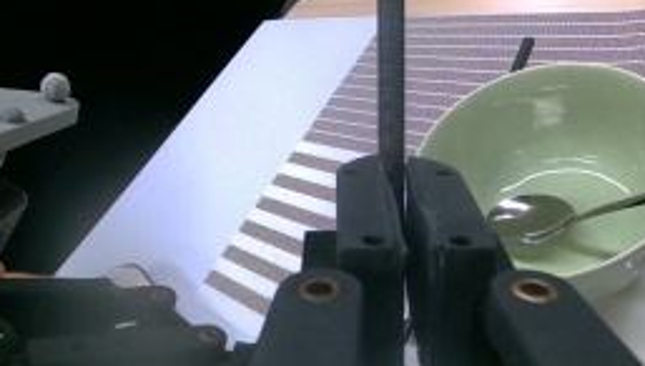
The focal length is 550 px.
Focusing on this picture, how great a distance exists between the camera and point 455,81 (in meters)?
0.395

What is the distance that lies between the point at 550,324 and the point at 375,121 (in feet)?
1.165

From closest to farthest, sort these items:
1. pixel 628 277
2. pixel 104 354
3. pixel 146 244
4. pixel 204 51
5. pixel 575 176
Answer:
1. pixel 104 354
2. pixel 628 277
3. pixel 575 176
4. pixel 146 244
5. pixel 204 51

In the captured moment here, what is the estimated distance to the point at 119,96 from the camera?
102.9 centimetres

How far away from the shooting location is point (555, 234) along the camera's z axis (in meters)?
0.253

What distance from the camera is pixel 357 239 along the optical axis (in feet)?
0.268

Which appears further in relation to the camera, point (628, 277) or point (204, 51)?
point (204, 51)

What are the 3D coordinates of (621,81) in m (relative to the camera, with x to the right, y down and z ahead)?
(0.137, -0.047, 0.243)

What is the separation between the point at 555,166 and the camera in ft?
0.935

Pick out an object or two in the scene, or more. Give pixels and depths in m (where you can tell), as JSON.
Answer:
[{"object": "long black chopstick", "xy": [387, 21]}, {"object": "green bowl", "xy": [570, 136], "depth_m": 0.276}]

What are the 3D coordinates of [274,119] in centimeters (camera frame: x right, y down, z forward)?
(-4.2, -5.7, 48.5)

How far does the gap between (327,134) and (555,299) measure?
370mm

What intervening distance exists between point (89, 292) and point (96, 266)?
0.365 metres

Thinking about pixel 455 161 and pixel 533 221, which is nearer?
pixel 533 221

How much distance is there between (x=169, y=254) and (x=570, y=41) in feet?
1.115

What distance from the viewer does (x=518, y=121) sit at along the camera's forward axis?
0.931 feet

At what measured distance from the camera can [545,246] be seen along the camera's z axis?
0.867 ft

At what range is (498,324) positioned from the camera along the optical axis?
0.069 meters
